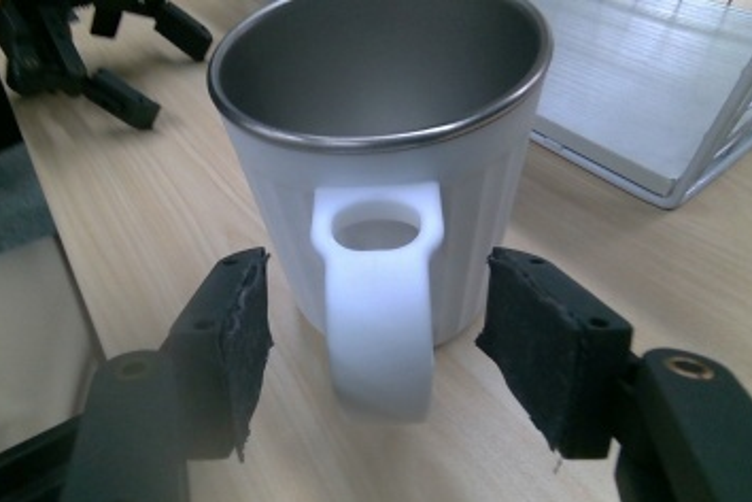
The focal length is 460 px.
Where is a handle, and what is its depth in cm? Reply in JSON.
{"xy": [389, 326], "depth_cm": 8.0}
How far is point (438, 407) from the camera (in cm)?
15.7
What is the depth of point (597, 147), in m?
0.207
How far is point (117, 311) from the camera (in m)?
0.202
